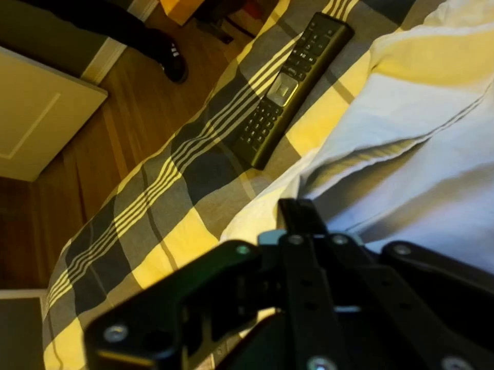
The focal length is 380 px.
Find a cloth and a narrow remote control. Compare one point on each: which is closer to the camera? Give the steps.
Cloth: pixel (158, 224), depth ≈ 53.8 cm
Narrow remote control: pixel (328, 34), depth ≈ 41.2 cm
Depths: 41.2 < 53.8
Answer: narrow remote control
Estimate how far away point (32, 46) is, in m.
1.800
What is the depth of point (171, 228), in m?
0.520
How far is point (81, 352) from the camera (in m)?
0.078
